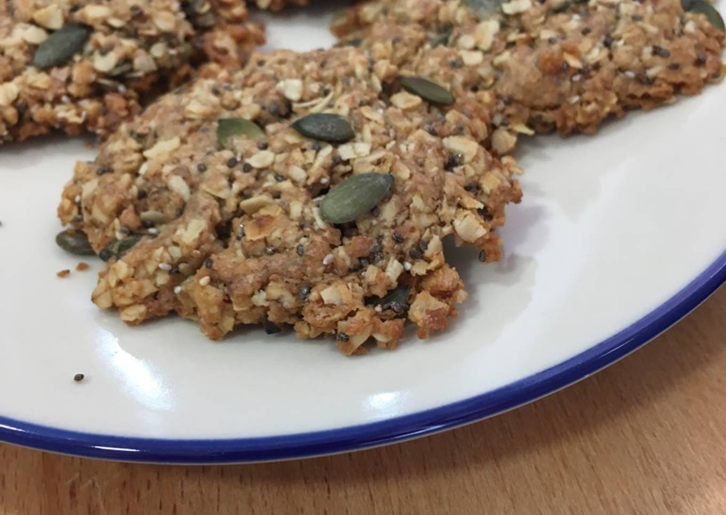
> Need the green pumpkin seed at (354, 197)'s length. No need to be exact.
13 mm.
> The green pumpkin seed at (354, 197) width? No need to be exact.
6 mm.
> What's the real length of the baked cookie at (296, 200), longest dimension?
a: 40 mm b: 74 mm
b
